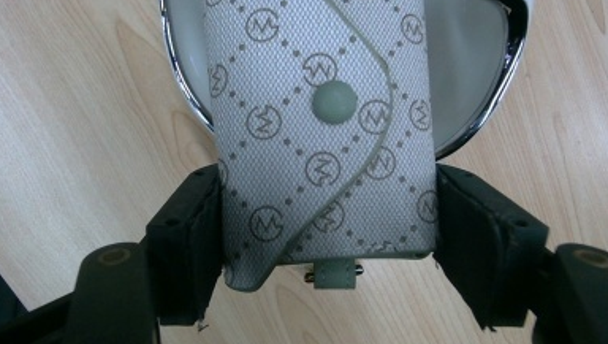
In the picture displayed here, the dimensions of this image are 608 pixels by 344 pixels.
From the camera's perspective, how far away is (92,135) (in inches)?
7.50

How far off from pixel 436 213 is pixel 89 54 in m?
0.193

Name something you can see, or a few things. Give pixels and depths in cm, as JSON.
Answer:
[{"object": "grey patterned pouch", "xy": [322, 124], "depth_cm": 8.2}]

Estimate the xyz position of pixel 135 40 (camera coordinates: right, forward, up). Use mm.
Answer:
(-93, 187, 73)

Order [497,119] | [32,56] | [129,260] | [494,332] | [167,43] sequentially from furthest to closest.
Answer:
[494,332] → [497,119] → [32,56] → [167,43] → [129,260]

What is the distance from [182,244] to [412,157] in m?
0.056

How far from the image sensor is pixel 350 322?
236 millimetres

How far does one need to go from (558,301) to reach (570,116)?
236 mm

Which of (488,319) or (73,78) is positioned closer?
(488,319)

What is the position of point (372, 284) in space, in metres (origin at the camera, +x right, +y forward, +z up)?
(0.046, 0.234, -0.076)

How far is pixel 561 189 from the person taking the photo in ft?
0.814

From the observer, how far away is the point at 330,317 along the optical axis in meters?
0.232

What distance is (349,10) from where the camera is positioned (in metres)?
0.081

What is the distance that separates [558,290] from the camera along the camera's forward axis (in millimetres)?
62

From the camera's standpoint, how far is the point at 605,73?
0.788 ft

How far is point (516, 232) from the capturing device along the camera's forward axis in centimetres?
6.6

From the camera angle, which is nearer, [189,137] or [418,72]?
[418,72]

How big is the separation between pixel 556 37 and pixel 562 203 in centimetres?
11.7
